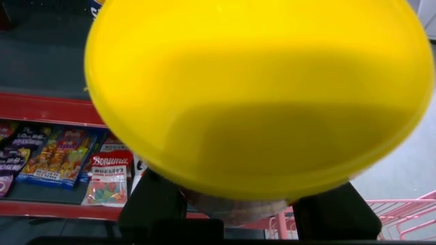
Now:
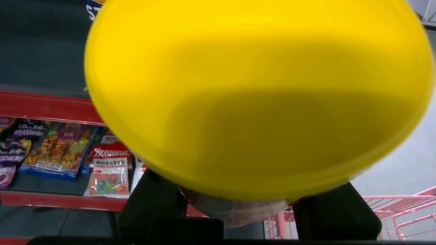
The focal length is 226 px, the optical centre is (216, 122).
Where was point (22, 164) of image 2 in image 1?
[19, 173]
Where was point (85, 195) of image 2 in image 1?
[83, 204]
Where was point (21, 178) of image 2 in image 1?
[18, 187]
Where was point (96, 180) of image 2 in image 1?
[94, 189]
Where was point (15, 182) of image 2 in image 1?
[12, 192]
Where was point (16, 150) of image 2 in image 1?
[14, 159]
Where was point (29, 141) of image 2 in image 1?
[28, 150]
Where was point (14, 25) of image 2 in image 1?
[19, 33]
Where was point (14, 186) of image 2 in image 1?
[11, 196]
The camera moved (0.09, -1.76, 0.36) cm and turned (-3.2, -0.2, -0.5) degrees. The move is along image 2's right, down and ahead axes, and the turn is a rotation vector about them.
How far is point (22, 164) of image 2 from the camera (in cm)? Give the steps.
Same point in image 1: (19, 173)
Lens distortion: small
Corrected for the turn = (19, 173) rotated by (3.2, 0.2, 0.5) degrees = (22, 158)
Shift in y = 158 - 164 = -6 px, too small to triangulate
Depth ≈ 66.8 cm
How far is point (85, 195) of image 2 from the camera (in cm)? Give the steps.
Same point in image 1: (83, 204)
Lens distortion: small
Corrected for the turn = (83, 204) rotated by (3.2, 0.2, 0.5) degrees = (86, 189)
Shift in y = 189 - 195 = -6 px, too small to triangulate
Depth ≈ 65.1 cm
